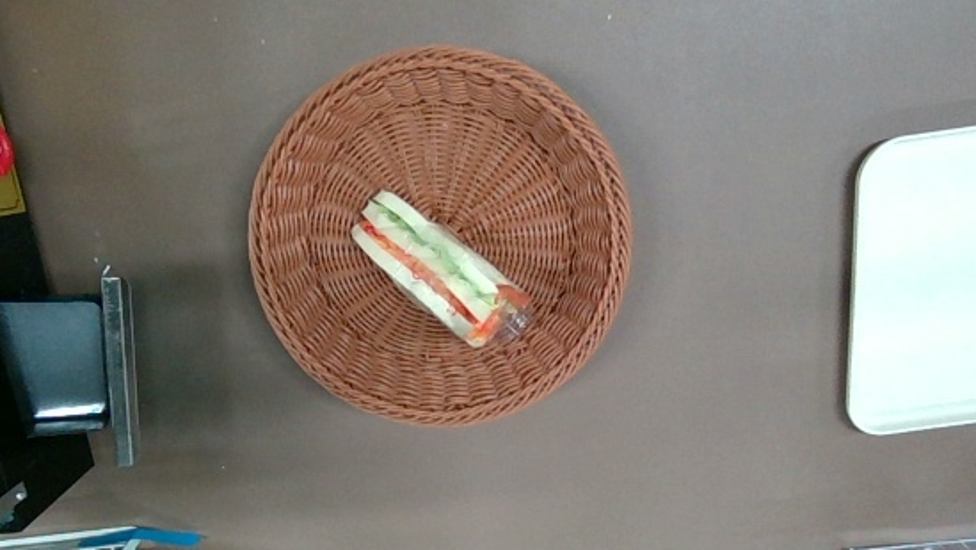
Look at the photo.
Let's figure out how wide the basket is. Tell me briefly.
=> My estimate is 29.0 centimeters.
